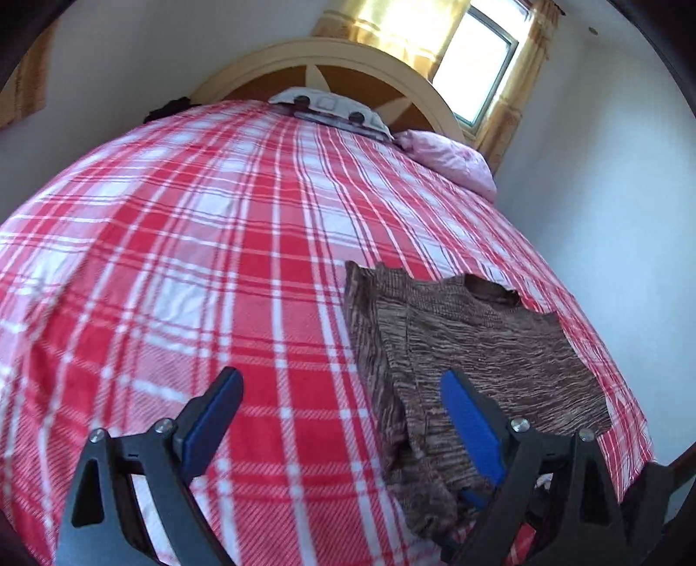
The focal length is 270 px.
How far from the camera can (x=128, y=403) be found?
11.6 centimetres

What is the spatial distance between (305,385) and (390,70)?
1.713 m

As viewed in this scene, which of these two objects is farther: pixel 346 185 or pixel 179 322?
pixel 346 185

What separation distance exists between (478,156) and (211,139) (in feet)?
4.842

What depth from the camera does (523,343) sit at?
0.300 metres

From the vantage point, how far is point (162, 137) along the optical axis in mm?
439

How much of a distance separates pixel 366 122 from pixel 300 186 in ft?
3.204

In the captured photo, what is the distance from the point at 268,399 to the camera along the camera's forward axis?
0.162 meters

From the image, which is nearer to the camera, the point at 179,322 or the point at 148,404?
the point at 148,404

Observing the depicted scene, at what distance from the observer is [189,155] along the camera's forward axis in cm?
39.1

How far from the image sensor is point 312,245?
298mm

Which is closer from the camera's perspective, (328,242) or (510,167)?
(328,242)

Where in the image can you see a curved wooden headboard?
[348, 65]

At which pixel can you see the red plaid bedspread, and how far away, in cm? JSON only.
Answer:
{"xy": [218, 261], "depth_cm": 23.3}

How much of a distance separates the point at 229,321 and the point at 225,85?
165.0 cm

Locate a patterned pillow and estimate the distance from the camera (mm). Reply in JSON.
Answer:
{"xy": [331, 109], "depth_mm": 1032}

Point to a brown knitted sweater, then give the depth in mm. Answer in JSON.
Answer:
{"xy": [479, 348], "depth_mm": 262}

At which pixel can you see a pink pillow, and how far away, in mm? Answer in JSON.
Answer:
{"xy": [453, 161], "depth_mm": 1139}

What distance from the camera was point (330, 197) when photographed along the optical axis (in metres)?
0.411

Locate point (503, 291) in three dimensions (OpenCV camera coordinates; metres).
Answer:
(0.260, -0.010, 0.367)

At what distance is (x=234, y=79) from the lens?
1.068m

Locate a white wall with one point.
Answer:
[609, 196]

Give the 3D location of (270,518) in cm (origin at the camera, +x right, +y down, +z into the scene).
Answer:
(-3.9, 12.3, 10.5)
